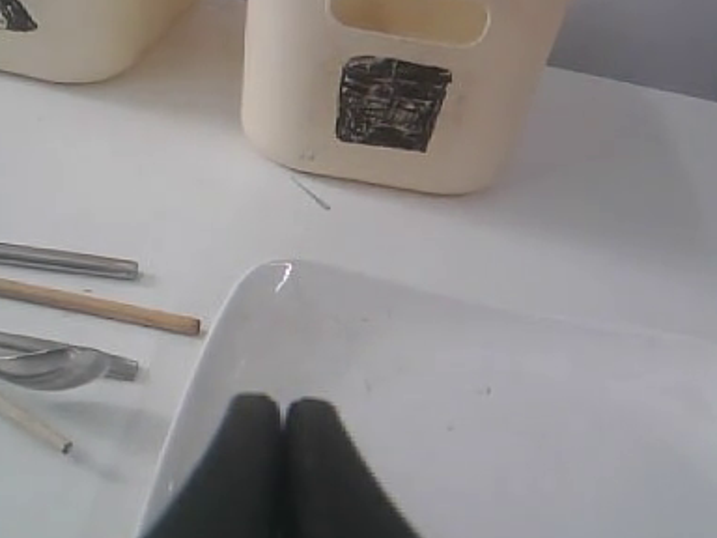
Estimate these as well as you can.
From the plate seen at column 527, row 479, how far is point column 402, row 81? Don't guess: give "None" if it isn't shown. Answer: 21.8 cm
